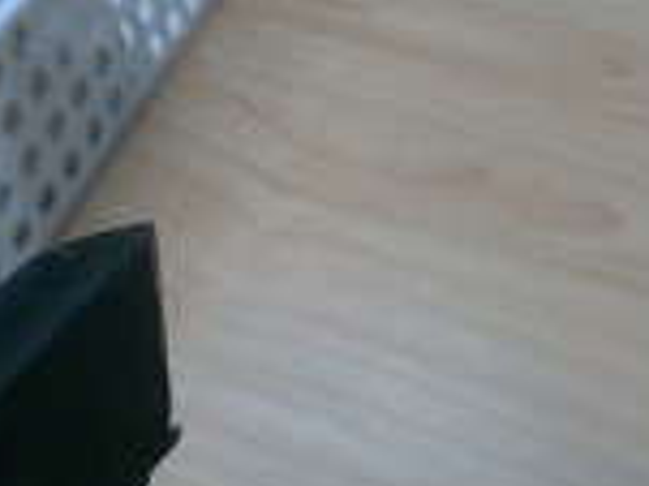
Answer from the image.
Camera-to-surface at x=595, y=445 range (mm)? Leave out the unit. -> 216
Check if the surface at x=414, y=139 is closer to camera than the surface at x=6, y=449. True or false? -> false
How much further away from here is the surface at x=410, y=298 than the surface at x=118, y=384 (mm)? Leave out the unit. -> 168
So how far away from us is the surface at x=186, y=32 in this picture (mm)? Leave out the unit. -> 333
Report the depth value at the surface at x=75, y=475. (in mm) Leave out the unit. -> 78
